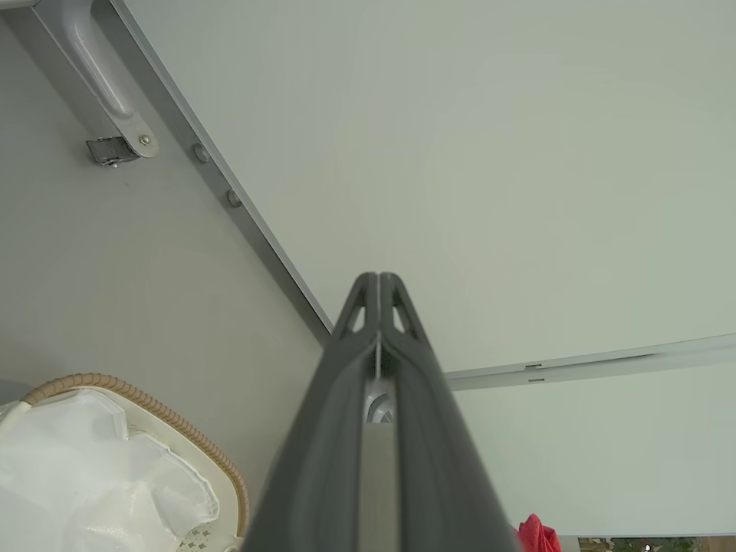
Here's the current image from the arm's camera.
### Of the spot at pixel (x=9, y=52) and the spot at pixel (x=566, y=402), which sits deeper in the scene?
Seen from the camera, of the spot at pixel (x=9, y=52) and the spot at pixel (x=566, y=402) the further one is the spot at pixel (x=566, y=402).

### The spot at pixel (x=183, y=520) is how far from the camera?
The range from the camera to the spot at pixel (x=183, y=520) is 43.7 centimetres.

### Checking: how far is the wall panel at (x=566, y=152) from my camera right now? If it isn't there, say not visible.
The depth of the wall panel at (x=566, y=152) is 53.2 centimetres.

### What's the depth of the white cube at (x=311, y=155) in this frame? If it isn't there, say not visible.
not visible

